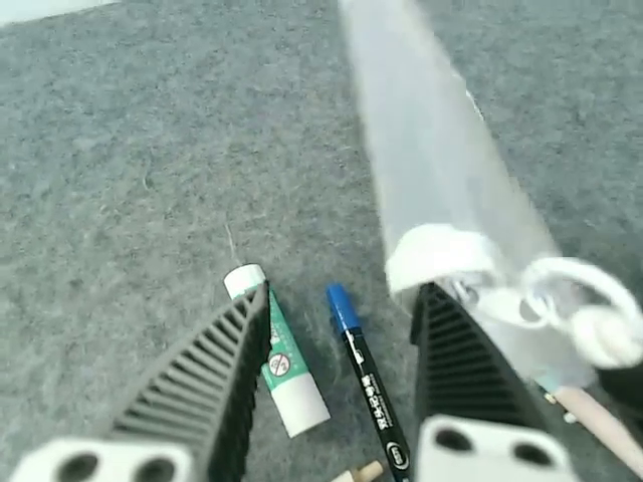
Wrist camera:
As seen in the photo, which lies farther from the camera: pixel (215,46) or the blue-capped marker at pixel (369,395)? Pixel (215,46).
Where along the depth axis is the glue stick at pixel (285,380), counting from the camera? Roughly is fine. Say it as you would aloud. Two hundred five millimetres.
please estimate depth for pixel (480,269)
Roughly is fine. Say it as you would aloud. One hundred twenty-two millimetres.
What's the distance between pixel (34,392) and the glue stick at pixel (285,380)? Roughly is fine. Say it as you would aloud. One hundred seventeen millimetres.
